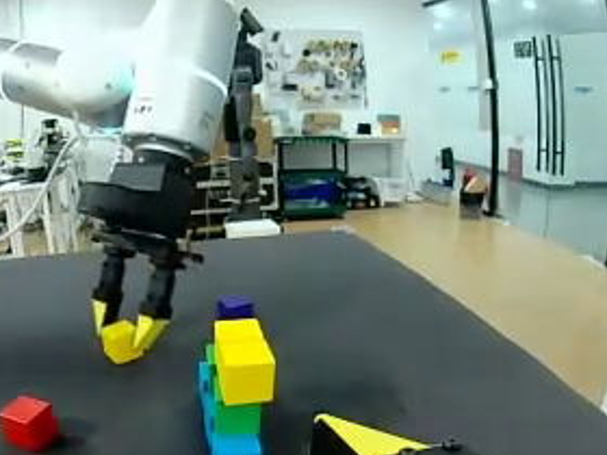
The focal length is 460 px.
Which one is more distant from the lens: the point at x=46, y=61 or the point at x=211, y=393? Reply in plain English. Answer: The point at x=46, y=61 is farther.
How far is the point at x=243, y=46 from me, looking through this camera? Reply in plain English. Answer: Approximately 256.3cm.
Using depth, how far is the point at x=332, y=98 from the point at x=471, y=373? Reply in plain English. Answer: Around 463.3cm, point to point.
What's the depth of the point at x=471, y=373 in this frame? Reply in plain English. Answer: It's roughly 41.2cm from the lens.
